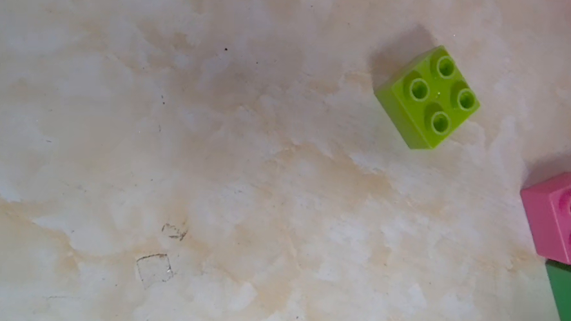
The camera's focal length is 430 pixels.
Confirm or deny: the stray lime brick at (426,98) is wider than 5 cm. (yes/no)
Answer: no
camera to the stray lime brick at (426,98) distance pls
Measure in cm. Tell me briefly.
Answer: The camera is 18.1 cm from the stray lime brick at (426,98).
